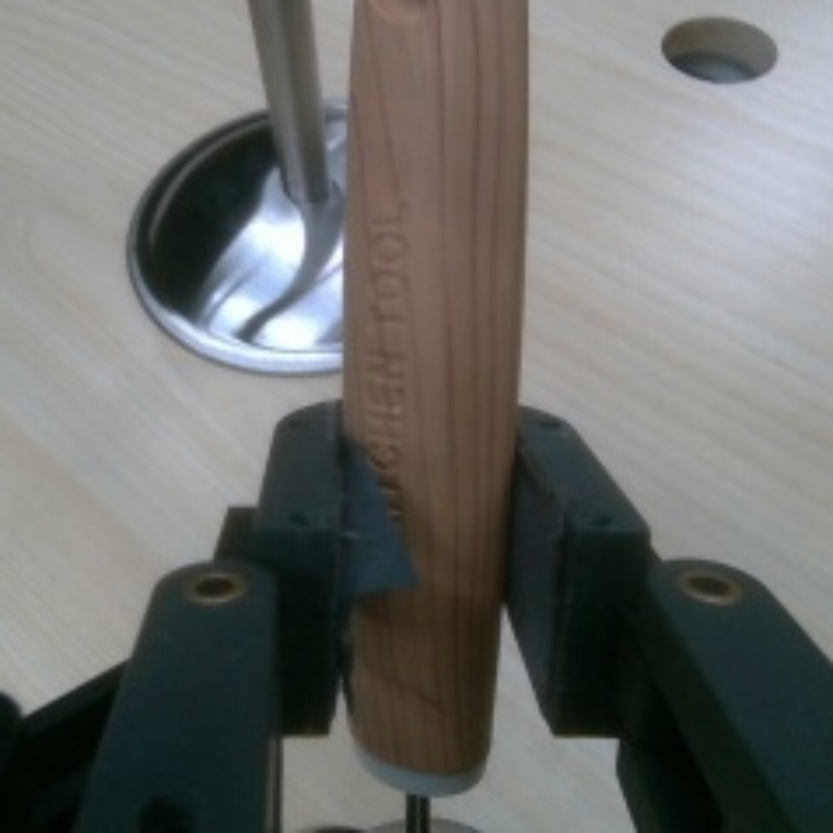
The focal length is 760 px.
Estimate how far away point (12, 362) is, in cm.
28.1
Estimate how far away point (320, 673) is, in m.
0.079
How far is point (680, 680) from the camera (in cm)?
6.3
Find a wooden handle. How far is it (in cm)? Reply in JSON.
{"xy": [435, 159], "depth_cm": 7.8}
